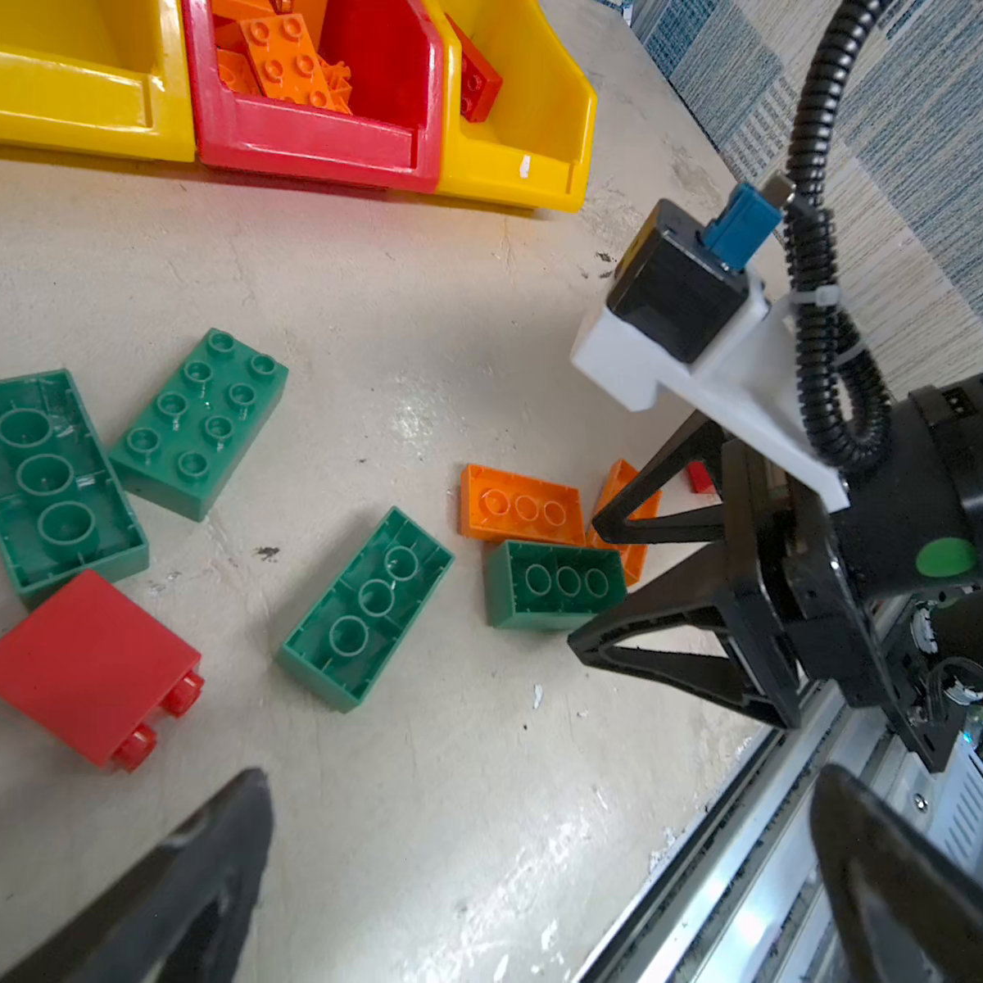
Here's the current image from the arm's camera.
lateral gap to the red lego at column 88, row 667: left 11.7 centimeters
lateral gap to the green lego at column 350, row 632: left 6.6 centimeters
lateral gap to the green brick at column 55, row 506: left 14.1 centimeters
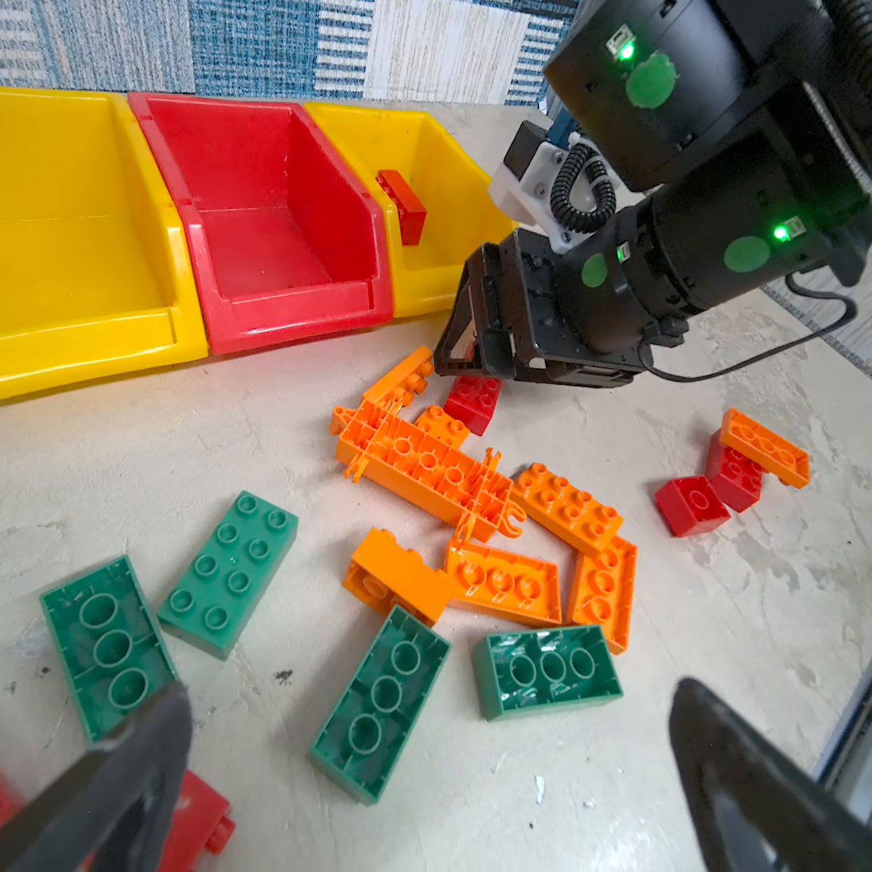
lateral gap to the green brick at column 362, row 740: left 2.5 centimeters
lateral gap to the green lego at column 105, row 631: left 12.6 centimeters
